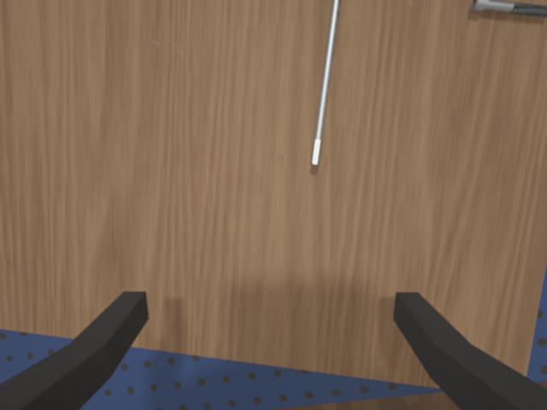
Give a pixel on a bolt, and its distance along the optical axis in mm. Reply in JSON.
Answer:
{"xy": [508, 8], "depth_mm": 119}

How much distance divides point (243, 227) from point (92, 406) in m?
0.129

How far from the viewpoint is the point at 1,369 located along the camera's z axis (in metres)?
0.171

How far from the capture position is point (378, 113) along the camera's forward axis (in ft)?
0.436

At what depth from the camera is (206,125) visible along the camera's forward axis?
0.466ft

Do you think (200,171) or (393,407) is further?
(393,407)

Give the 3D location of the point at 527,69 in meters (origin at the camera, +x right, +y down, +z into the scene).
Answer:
(0.101, -0.054, 0.124)

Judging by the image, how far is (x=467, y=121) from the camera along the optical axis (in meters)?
0.129

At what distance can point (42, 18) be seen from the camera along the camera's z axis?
0.145 m

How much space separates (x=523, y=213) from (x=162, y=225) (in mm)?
159

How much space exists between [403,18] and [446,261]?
4.09 inches

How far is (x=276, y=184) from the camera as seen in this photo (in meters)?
0.141

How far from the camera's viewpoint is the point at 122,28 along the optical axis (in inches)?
5.57

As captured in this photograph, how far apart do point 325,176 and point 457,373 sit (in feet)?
0.277

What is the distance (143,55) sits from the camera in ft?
0.465

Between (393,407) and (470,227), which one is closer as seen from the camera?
(470,227)

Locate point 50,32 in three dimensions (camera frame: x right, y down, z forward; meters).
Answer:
(-0.104, -0.081, 0.146)

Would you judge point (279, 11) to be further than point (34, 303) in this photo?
No
